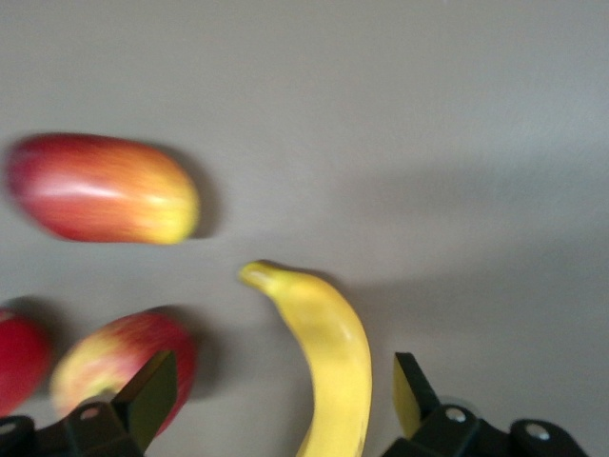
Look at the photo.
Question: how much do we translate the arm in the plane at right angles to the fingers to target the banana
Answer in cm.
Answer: 2.2 to the right; 0.2 up

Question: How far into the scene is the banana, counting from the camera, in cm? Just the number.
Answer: 21.5

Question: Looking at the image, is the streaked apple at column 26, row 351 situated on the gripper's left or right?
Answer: left

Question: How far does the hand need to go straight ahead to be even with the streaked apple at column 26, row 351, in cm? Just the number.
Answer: 7.2

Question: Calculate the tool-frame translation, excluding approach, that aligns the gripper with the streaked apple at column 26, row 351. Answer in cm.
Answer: 17.3 to the left; 2.2 down

